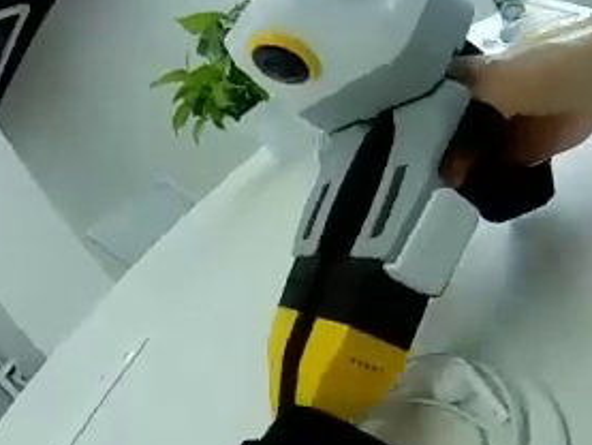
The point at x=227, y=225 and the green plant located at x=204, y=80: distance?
Approx. 35.8 centimetres.

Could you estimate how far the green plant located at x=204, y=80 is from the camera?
Approx. 87.4 centimetres.

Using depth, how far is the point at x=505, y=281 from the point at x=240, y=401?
Approx. 15.0 centimetres.

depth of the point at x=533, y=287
Approx. 16.6 centimetres.

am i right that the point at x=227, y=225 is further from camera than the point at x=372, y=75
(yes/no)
Yes.

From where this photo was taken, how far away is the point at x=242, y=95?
Approx. 82.0 centimetres.

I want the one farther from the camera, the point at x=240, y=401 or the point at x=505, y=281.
The point at x=240, y=401.

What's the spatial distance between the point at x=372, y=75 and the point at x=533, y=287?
Approx. 10.6 centimetres.

